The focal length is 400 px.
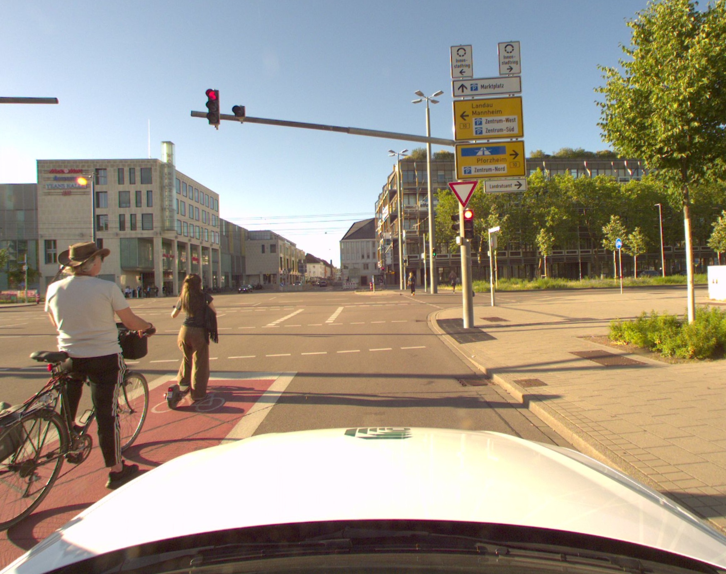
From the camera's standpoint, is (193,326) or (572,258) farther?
(572,258)

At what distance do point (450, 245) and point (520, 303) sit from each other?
5433 cm

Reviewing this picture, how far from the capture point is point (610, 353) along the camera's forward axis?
672cm

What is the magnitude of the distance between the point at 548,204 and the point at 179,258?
59.7 meters

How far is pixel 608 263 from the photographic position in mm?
68516

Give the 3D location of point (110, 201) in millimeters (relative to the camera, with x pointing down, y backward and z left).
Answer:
(-12898, -61737, 38155)

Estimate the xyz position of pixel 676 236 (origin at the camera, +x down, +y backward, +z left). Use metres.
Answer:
(-7.33, -57.71, -46.13)

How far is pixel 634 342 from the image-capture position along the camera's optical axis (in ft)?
23.4

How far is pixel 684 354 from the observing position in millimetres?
6161

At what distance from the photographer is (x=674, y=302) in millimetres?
15586

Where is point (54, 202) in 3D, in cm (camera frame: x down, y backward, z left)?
(-1256, -6131, 4617)

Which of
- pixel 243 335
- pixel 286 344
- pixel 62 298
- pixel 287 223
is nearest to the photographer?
pixel 62 298

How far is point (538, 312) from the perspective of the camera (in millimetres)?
14225

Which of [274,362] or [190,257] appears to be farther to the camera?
[190,257]

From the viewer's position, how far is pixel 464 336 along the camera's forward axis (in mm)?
9592

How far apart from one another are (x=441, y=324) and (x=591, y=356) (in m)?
5.97

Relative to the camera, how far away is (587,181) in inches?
2422

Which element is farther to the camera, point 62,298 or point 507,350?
point 507,350

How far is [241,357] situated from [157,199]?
63.4 m

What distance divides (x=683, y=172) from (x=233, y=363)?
8.79 m

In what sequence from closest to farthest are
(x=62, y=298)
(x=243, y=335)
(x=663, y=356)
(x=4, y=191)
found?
(x=62, y=298), (x=663, y=356), (x=243, y=335), (x=4, y=191)

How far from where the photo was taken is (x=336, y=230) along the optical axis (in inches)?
1458

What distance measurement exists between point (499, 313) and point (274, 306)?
41.1ft
